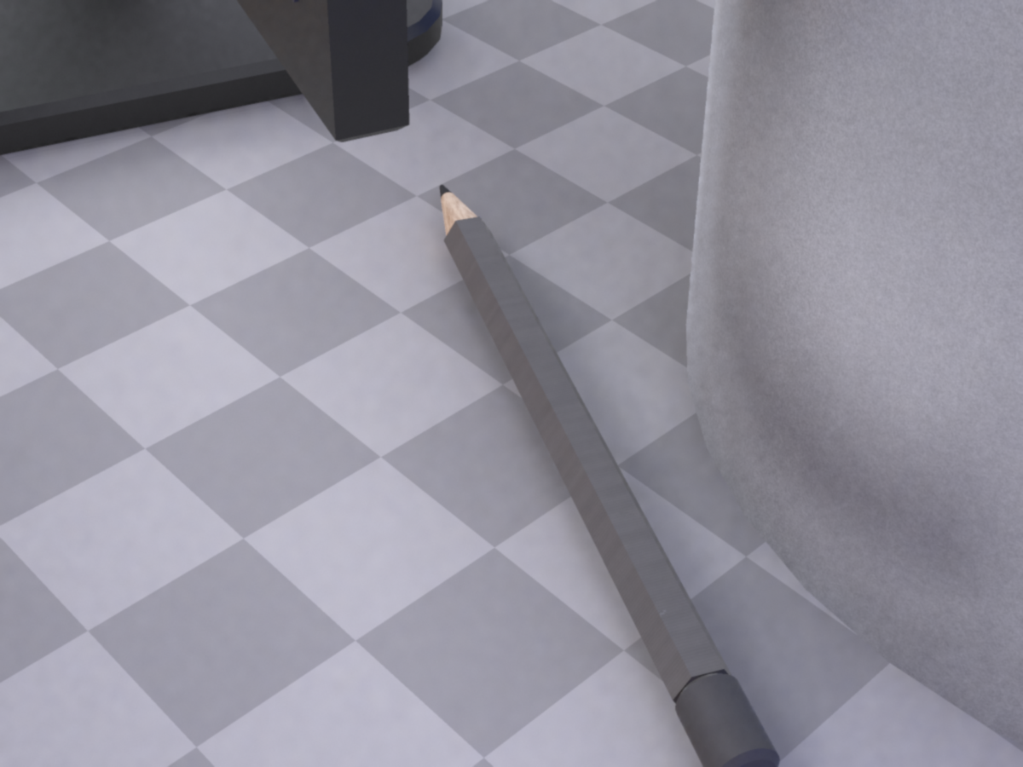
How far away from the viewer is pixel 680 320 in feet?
0.919

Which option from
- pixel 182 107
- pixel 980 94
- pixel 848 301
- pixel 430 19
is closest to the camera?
pixel 980 94

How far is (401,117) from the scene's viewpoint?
0.153 metres

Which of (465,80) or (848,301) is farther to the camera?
(465,80)

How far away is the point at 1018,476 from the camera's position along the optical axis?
185 millimetres

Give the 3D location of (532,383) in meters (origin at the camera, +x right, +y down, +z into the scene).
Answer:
(0.004, 0.000, 0.253)

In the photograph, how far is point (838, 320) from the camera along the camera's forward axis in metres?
0.199

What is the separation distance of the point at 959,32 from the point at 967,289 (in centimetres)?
3.1

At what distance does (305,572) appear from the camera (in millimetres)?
230

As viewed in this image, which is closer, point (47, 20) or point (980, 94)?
point (980, 94)

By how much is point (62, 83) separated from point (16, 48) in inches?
0.81

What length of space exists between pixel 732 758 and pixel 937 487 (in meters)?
0.044

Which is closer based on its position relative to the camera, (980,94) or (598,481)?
(980,94)

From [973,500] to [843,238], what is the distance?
37 mm

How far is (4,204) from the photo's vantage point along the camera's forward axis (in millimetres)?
304

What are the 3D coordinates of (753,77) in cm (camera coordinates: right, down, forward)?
(3.3, -4.2, 20.6)

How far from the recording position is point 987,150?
166 millimetres

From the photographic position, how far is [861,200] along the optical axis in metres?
0.187

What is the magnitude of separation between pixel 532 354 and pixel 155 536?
2.73 inches

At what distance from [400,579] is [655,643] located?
4.2 centimetres

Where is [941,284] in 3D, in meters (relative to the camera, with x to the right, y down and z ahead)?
(0.051, -0.012, 0.180)

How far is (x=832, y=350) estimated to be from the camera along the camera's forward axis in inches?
7.99

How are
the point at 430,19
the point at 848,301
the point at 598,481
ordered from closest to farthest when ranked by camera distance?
the point at 848,301 < the point at 598,481 < the point at 430,19
